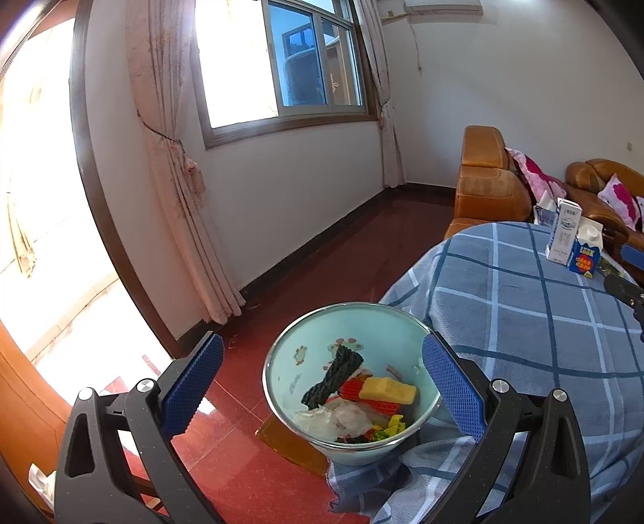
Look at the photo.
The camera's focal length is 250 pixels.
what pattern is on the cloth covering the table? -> It has a blue plaid pattern with lighter and darker lines.
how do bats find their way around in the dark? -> Most bats use echolocation, making calls and listening for the echoes.
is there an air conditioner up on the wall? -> yes, near the top
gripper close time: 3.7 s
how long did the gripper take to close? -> 3.7 s
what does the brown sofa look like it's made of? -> leather or faux leather
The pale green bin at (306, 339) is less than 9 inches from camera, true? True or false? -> False
